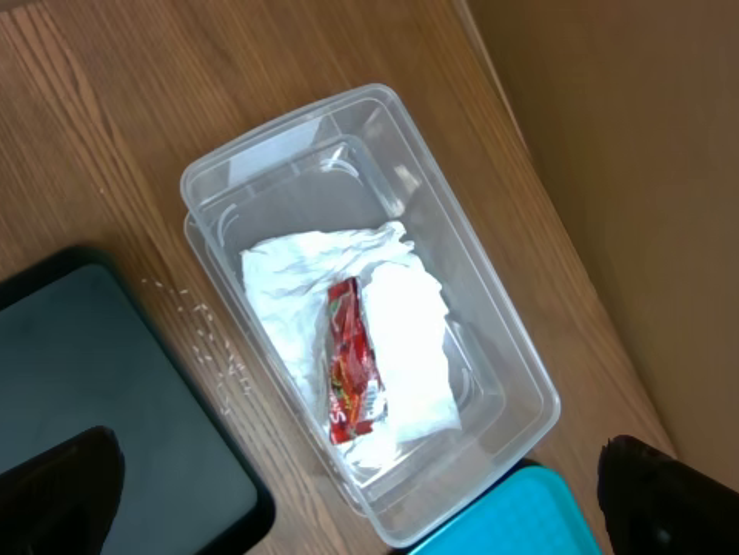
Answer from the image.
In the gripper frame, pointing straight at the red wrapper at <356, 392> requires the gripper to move down.
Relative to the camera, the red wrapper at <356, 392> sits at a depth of 41 cm.
